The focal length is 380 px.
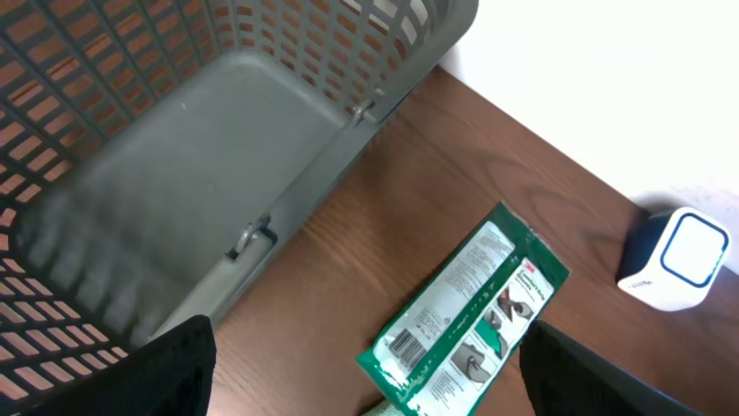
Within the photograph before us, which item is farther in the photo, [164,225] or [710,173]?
[710,173]

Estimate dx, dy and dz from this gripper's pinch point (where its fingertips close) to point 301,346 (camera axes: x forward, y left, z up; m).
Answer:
(0.337, 0.080, -0.125)

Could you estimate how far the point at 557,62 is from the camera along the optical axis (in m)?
0.489

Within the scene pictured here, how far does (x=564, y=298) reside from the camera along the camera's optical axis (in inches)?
20.17

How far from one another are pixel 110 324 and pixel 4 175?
0.179m

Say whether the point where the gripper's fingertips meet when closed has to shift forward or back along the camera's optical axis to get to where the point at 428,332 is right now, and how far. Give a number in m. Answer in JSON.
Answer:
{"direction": "forward", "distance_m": 0.337}

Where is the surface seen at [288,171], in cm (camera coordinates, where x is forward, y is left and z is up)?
(48.7, 10.9, 4.8)

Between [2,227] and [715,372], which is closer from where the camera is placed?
[2,227]

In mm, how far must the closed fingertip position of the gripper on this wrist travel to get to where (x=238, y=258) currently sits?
112

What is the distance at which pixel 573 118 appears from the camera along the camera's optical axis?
538 millimetres

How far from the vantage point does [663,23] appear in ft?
1.282

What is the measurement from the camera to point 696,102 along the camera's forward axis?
1.407 feet

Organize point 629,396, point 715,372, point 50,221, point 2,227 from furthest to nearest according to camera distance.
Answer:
1. point 715,372
2. point 50,221
3. point 2,227
4. point 629,396

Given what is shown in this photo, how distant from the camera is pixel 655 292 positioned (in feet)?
1.655

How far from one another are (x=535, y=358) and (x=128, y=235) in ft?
1.530

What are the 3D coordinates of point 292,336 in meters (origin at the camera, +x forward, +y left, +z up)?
(0.433, 0.092, -0.149)

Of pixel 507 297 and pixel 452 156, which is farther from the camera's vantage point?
pixel 452 156

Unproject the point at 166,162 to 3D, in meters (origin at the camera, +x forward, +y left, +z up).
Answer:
(0.462, 0.255, 0.057)

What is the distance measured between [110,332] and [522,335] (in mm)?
472

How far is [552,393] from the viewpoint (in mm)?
82

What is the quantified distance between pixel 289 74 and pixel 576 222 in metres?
0.468

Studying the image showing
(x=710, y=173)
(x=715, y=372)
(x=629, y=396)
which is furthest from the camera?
(x=715, y=372)

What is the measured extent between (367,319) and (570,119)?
0.405 m

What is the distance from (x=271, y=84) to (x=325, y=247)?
0.240m

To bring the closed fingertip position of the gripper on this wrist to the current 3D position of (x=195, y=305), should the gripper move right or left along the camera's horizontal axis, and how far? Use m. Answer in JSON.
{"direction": "left", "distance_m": 0.083}

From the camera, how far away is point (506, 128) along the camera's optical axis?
1.925 ft

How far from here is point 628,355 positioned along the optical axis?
50.3cm
